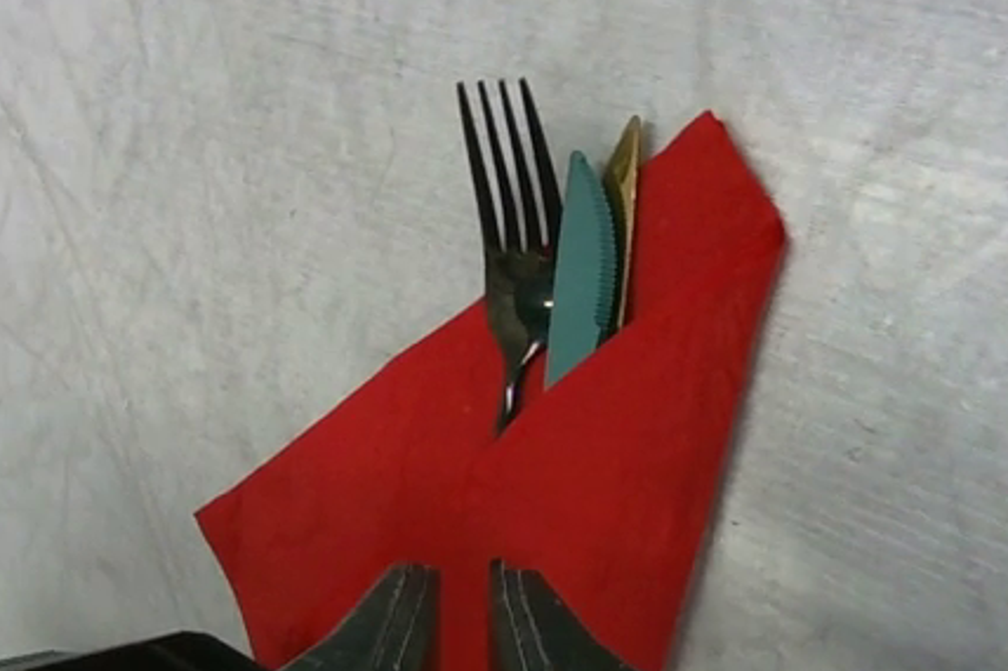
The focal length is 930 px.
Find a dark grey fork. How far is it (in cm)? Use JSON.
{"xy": [519, 210], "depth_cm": 21.4}
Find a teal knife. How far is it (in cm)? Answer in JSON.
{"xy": [587, 269], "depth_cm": 19.6}
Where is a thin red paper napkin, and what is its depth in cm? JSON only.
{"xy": [592, 493], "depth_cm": 20.6}
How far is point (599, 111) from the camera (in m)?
0.20
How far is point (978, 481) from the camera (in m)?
0.16
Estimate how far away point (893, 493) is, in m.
0.17
